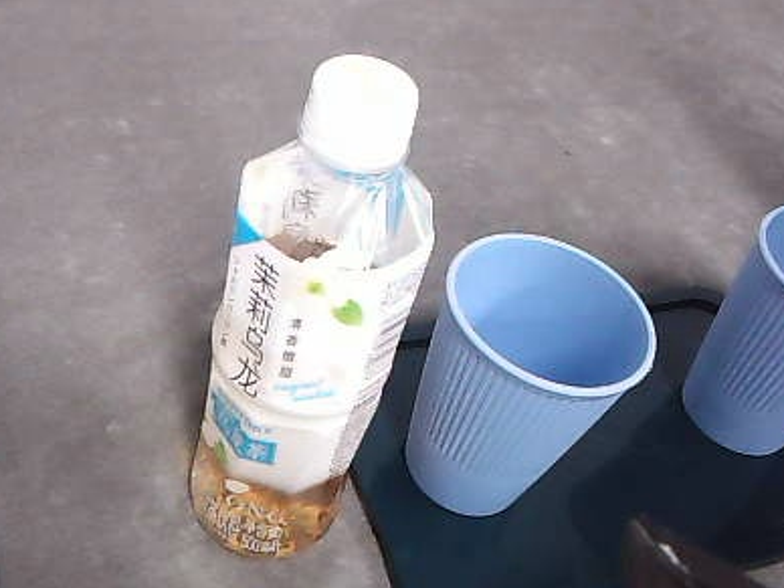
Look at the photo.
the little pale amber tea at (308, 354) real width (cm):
5.9
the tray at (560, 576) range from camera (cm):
39.5
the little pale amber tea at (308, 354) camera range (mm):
284
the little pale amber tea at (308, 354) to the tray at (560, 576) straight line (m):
0.183
